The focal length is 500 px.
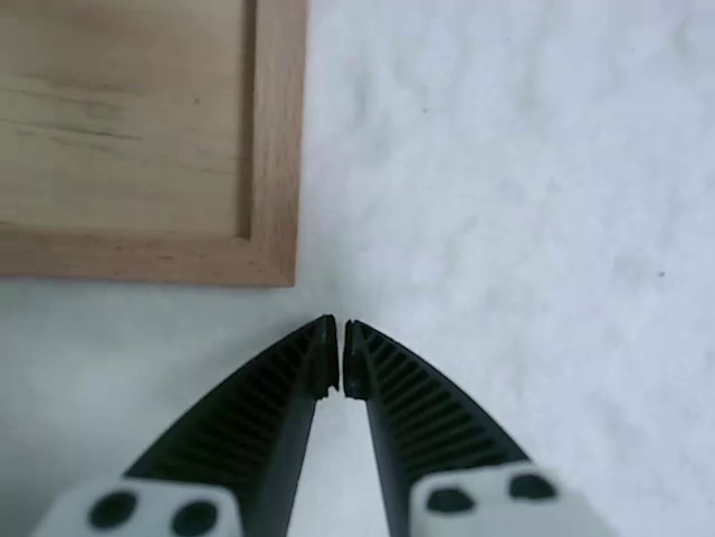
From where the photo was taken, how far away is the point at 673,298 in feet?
0.417

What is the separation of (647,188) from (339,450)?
3.93 inches

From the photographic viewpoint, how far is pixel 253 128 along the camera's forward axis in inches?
4.28

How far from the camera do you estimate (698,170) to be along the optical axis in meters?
0.121

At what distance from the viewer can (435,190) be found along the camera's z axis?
4.63 inches

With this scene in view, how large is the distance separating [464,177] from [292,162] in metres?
0.040

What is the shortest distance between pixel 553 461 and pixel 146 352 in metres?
0.108

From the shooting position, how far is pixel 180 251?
112 mm

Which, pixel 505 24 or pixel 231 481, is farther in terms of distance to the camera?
pixel 505 24

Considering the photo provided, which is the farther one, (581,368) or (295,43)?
(581,368)

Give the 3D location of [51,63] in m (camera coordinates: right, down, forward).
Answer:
(-0.067, -0.043, 0.105)

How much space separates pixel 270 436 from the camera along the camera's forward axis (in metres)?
0.090

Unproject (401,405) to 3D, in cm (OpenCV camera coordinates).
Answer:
(0.6, 2.6, 9.6)

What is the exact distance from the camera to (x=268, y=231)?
11.1 centimetres

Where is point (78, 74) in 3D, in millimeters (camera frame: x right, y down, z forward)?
(-61, -41, 106)

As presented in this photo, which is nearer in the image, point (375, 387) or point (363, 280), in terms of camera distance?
point (375, 387)

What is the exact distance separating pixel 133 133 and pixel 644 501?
6.31 inches

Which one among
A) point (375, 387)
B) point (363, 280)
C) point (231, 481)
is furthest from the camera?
point (363, 280)

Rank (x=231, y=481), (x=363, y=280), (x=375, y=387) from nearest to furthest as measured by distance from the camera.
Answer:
(x=231, y=481) < (x=375, y=387) < (x=363, y=280)

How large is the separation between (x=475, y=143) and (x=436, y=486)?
0.075 meters

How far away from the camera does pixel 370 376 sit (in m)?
0.103

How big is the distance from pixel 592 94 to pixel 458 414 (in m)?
0.078

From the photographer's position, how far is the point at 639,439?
0.135m
